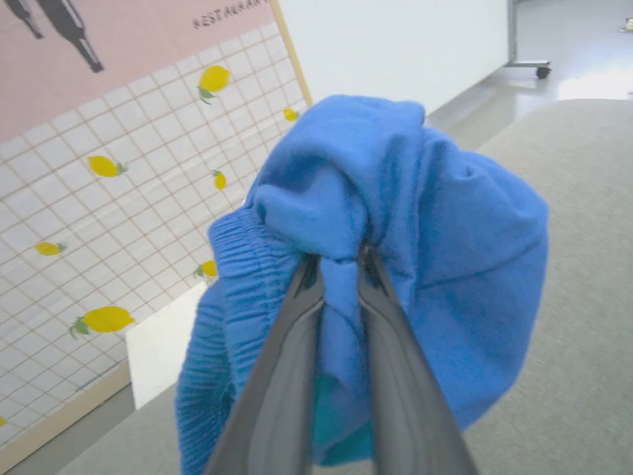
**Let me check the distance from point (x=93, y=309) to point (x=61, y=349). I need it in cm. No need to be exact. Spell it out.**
twelve centimetres

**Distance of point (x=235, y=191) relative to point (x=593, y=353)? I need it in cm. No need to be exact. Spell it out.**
seventy-two centimetres

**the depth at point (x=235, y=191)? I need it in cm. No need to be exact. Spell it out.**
eighty centimetres

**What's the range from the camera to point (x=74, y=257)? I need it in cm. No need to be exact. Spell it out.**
sixty-seven centimetres

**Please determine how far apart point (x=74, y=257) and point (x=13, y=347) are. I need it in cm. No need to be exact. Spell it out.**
twenty-three centimetres

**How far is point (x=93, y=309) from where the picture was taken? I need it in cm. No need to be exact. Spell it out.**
seventy-three centimetres

